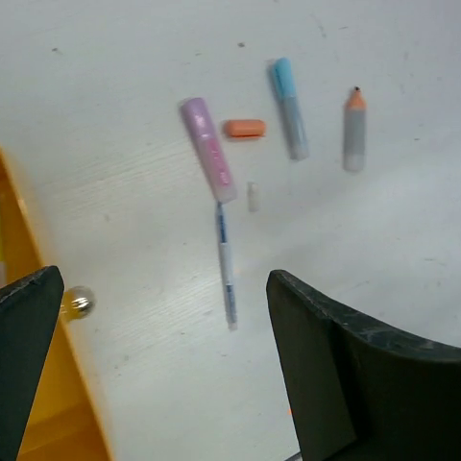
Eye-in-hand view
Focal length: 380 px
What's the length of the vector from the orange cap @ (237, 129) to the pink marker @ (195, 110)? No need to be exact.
I'd say 2 inches.

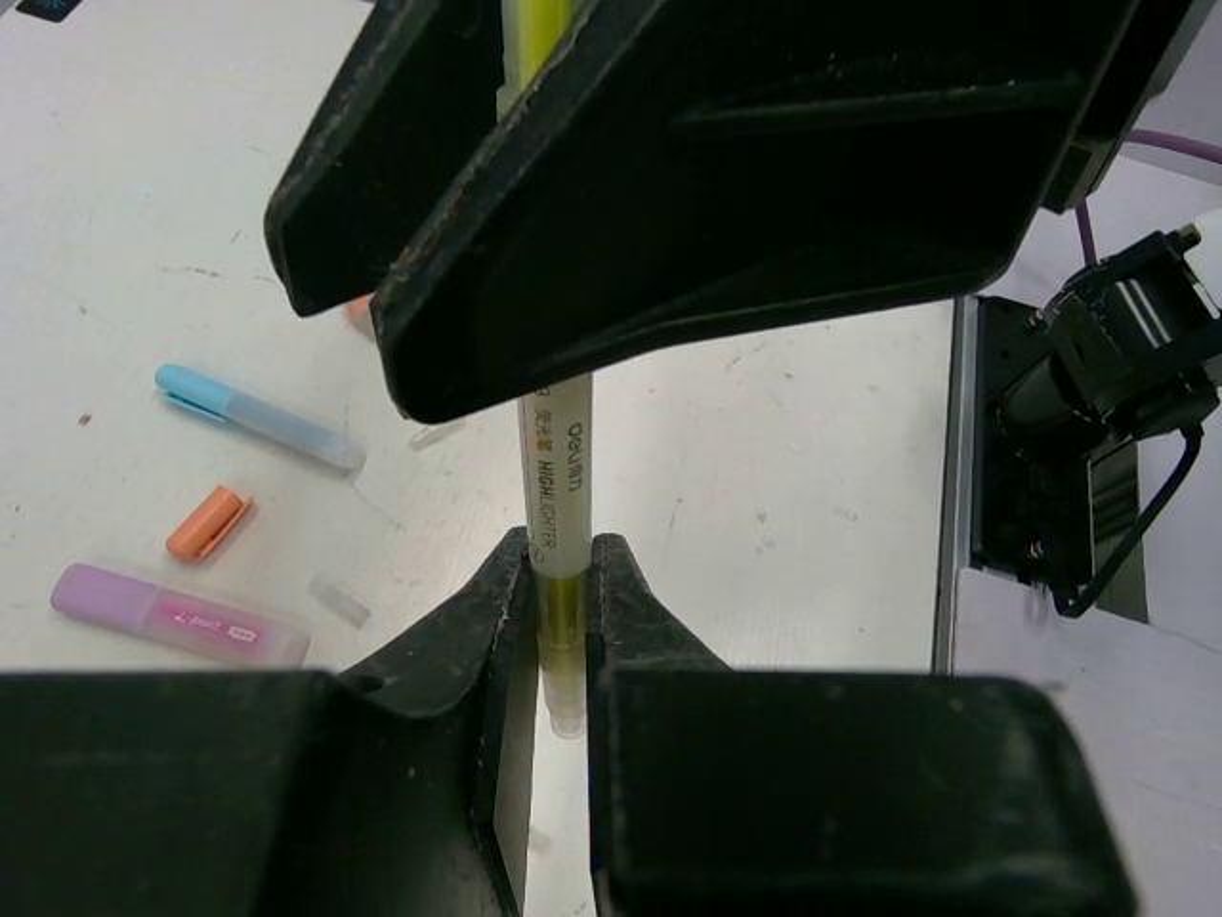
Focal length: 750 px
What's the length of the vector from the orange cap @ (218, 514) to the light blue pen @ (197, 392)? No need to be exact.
I'd say 3 inches.

